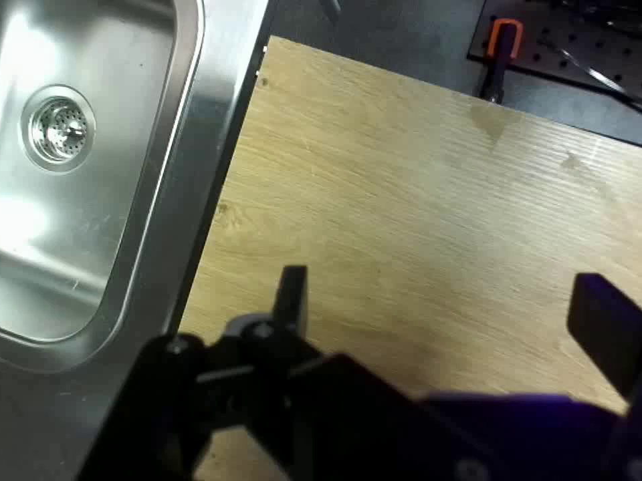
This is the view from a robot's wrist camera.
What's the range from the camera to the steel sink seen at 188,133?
47.9 cm
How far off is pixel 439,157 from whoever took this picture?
42.2 cm
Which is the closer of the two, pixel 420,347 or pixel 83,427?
pixel 420,347
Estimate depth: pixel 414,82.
42.6 cm
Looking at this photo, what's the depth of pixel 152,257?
49.1 cm
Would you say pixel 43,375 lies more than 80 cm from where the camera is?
no
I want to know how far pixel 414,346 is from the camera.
43.2 cm
